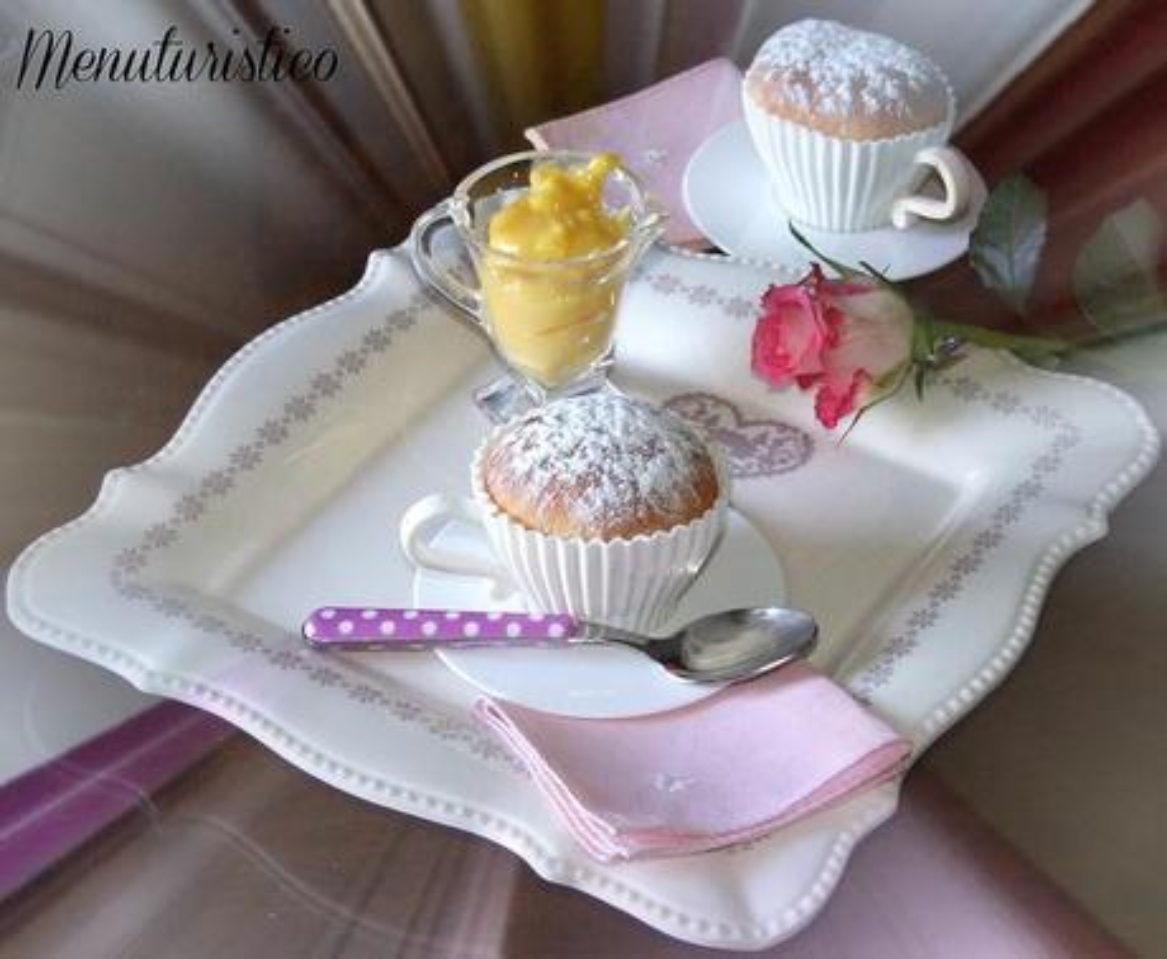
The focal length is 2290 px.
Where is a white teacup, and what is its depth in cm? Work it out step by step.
Pixel: (569, 561)
Edge pixels: (402, 534), (696, 577)
Size in pixels = sqrt((696 - 402)^2 + (577 - 534)^2) = 297 px
Actual size ≈ 8.6 cm
Depth = focal length * actual size / size in pixels = 2290 * 8.6 / 297 = 66.3 cm
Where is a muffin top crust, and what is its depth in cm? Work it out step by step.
Pixel: (599, 468)
Edge pixels: (483, 465), (716, 473)
Size in pixels = sqrt((716 - 483)^2 + (473 - 465)^2) = 233 px
Actual size ≈ 6.7 cm
Depth = focal length * actual size / size in pixels = 2290 * 6.7 / 233 = 65.8 cm
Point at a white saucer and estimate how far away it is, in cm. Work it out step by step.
Pixel: (599, 663)
Edge pixels: (442, 658), (785, 600)
Size in pixels = sqrt((785 - 442)^2 + (658 - 600)^2) = 348 px
Actual size ≈ 10.0 cm
Depth = focal length * actual size / size in pixels = 2290 * 10.0 / 348 = 65.8 cm
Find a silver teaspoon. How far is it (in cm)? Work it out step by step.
Pixel: (516, 627)
Edge pixels: (308, 627), (810, 643)
Size in pixels = sqrt((810 - 308)^2 + (643 - 627)^2) = 502 px
Actual size ≈ 14.5 cm
Depth = focal length * actual size / size in pixels = 2290 * 14.5 / 502 = 66.1 cm
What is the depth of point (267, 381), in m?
0.75
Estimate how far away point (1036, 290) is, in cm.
79.4
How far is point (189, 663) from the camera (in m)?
0.65
